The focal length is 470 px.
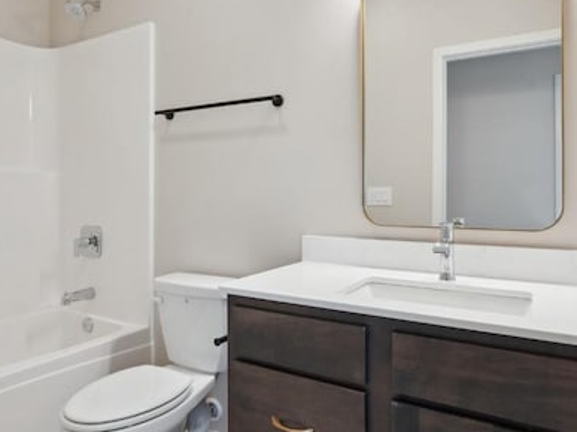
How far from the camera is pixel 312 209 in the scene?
6.05ft

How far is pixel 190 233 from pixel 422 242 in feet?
3.42

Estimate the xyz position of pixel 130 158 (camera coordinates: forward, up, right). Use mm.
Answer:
(2306, 288, -792)

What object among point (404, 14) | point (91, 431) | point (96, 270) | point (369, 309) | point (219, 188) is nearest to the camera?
point (369, 309)

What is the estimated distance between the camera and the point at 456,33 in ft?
5.10

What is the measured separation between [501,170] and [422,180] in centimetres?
24

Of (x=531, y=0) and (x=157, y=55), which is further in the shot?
(x=157, y=55)

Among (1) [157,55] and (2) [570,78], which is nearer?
(2) [570,78]

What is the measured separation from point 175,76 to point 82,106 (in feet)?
2.22

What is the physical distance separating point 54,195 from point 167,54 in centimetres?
108

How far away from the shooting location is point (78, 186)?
8.26 ft

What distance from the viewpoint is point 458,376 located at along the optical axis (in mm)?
1037

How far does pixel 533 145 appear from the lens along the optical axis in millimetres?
1462

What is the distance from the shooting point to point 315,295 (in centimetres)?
122

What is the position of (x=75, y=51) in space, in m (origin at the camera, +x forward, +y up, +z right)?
(2.51, 0.91, -1.18)

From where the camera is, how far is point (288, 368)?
4.09 ft

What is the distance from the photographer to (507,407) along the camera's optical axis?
0.99m

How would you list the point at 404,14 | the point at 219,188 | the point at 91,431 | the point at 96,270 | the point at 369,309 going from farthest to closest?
the point at 96,270 → the point at 219,188 → the point at 404,14 → the point at 91,431 → the point at 369,309

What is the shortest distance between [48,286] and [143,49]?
1.40m

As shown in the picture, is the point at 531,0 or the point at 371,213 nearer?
the point at 531,0

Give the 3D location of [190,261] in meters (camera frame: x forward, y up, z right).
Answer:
(2.15, -0.21, -0.45)

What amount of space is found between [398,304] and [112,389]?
1.05m

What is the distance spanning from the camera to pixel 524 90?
4.81 ft
